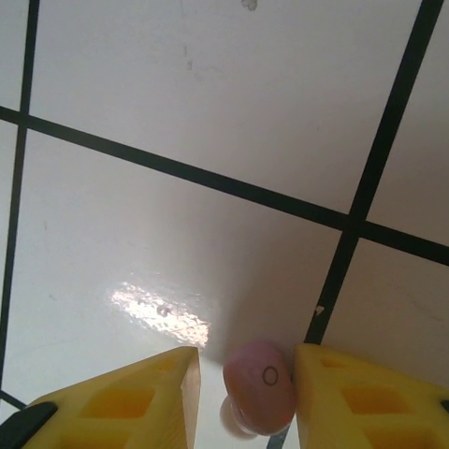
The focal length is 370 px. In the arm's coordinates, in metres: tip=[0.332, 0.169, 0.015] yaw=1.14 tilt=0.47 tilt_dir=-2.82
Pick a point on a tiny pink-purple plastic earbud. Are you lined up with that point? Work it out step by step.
Tiny pink-purple plastic earbud: at (260, 388)
Where the gripper would land: (246, 364)
Error right in the picture ~ 0.005 m
Error up in the picture ~ -0.003 m
Picture right, in the arm's axes = (cos(yaw), sin(yaw)) = (cos(1.14), sin(1.14)) = (0.418, 0.909)
Picture up, in the arm's axes = (-sin(yaw), cos(yaw)) = (-0.909, 0.418)
Move = error right * picture right + error up * picture up = 0.005 * (0.418, 0.909) + (-0.003) * (-0.909, 0.418) = (0.005, 0.003) m
New position = tip + move = (0.332, 0.169) + (0.005, 0.003) = (0.337, 0.172) m
Distance to move = sqrt(0.005**2 + 0.003**2) = 0.006 m
Lined up (within 0.02 m)? 0.006 < 0.02, so yes
